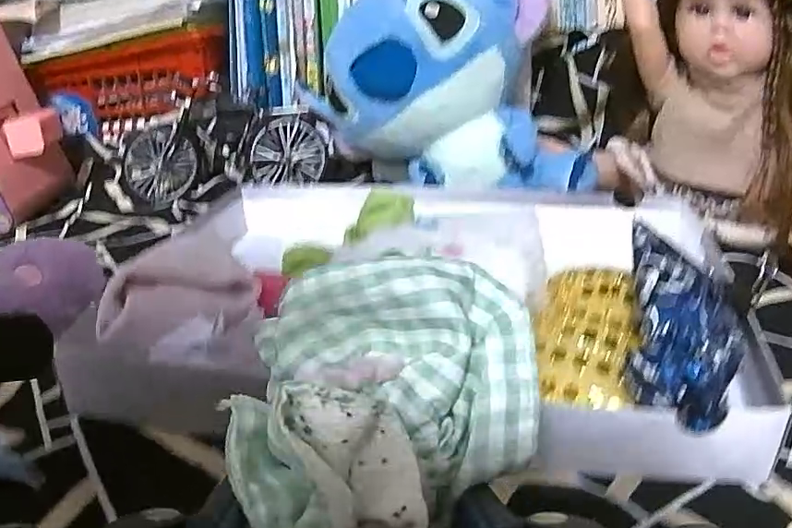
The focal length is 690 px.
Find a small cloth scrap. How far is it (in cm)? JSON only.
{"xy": [400, 395], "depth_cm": 14.7}
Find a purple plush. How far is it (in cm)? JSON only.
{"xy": [51, 279], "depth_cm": 19.5}
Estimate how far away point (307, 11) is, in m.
0.554
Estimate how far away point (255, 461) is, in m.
0.139
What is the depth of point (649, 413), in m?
0.222
